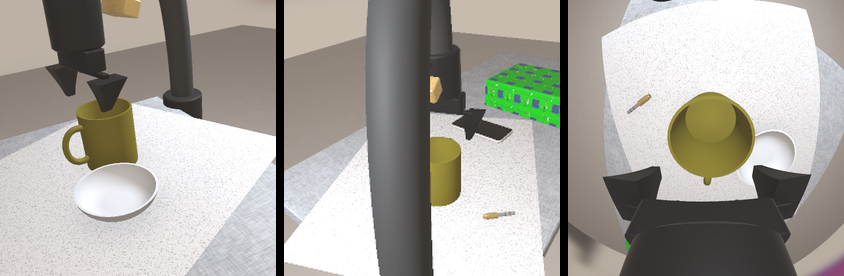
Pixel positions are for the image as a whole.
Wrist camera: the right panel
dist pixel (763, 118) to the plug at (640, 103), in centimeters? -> The distance is about 20.5 centimeters.
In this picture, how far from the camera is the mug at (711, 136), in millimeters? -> It's 229 millimeters away.
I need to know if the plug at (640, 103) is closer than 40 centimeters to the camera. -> Yep.
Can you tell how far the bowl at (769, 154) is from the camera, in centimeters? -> Its depth is about 23.9 centimeters.
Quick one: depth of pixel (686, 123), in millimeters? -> Looks like 222 millimeters.
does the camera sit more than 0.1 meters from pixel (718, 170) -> Yep.
